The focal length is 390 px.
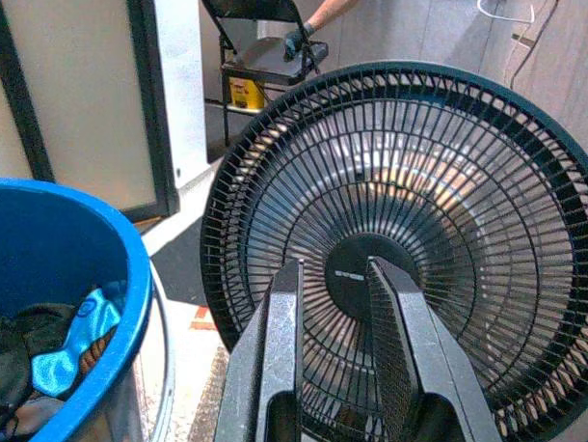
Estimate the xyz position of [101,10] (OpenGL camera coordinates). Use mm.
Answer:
(-452, 495, -914)

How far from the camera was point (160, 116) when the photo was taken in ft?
3.550

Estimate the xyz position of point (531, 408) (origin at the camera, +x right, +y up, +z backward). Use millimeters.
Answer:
(174, -138, -287)

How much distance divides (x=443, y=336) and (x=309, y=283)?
278 mm

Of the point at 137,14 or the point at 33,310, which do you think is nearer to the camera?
the point at 33,310

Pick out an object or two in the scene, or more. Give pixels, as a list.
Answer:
- dark chair [261,45]

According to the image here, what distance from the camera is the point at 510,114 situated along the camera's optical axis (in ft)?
0.885

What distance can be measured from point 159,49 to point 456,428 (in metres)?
1.139

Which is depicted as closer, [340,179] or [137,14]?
[340,179]

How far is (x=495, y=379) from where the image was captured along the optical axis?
11.98 inches

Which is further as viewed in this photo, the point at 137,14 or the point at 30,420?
the point at 137,14

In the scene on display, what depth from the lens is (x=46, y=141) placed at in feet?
3.132

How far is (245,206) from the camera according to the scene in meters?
0.366

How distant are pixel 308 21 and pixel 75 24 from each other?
3.064ft

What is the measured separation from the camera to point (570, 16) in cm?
74.2

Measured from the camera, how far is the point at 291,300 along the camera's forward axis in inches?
3.40

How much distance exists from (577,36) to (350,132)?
627mm

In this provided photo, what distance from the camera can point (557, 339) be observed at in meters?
0.279
